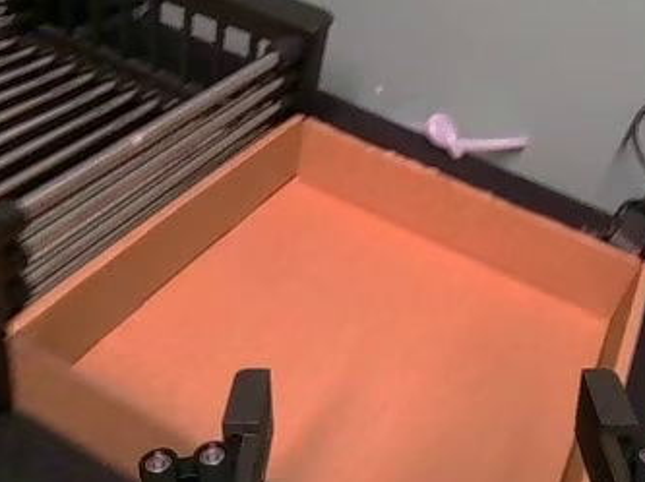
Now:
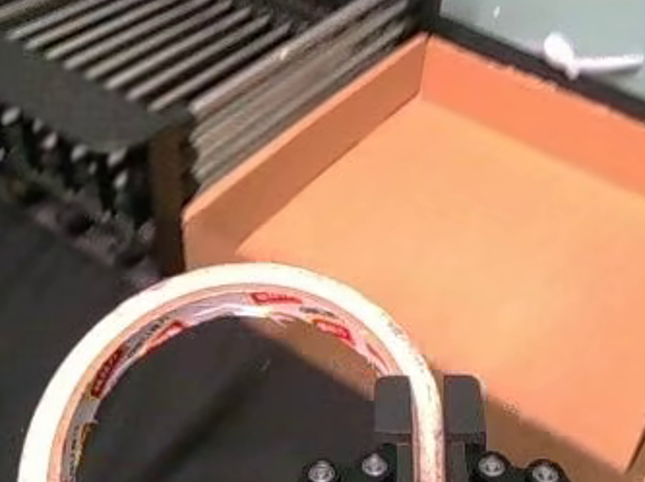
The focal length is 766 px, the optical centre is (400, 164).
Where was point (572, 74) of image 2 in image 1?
[455, 154]
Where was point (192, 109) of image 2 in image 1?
[22, 205]
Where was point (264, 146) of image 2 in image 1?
[115, 241]
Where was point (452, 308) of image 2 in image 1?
[326, 422]
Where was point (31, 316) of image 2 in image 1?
out of view
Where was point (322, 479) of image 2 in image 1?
on the gripper
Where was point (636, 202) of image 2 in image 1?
[522, 292]
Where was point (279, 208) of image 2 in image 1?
[134, 309]
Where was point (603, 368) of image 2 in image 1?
out of view
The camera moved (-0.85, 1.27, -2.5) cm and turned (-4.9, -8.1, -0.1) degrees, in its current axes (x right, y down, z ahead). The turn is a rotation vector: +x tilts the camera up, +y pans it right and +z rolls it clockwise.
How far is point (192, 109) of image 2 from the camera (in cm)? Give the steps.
In image 1: (22, 205)
Lens distortion: small
Corrected for the turn = (22, 205) rotated by (4.9, 8.1, 0.1) degrees = (149, 138)
Disparity in x = 149 − 192 = -43 px
Pixels from centre = 149 − 400 = -251 px
Depth = (focal length × move right − pixels from centre × move ahead) / disparity = (766 × (-0.85) − (-251) × (-2.5)) / (-43) = (-651.1 − 627.5) / (-43) = -1278.6 / (-43) = 29.7 cm
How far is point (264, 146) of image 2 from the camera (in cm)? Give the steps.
In image 1: (115, 241)
Lens distortion: small
Corrected for the turn = (115, 241) rotated by (4.9, 8.1, 0.1) degrees = (234, 173)
Disparity in x = 234 − 264 = -30 px
Pixels from centre = 234 − 400 = -166 px
Depth = (focal length × move right − pixels from centre × move ahead) / disparity = (766 × (-0.85) − (-166) × (-2.5)) / (-30) = (-651.1 − 415) / (-30) = -1066.1 / (-30) = 35.5 cm
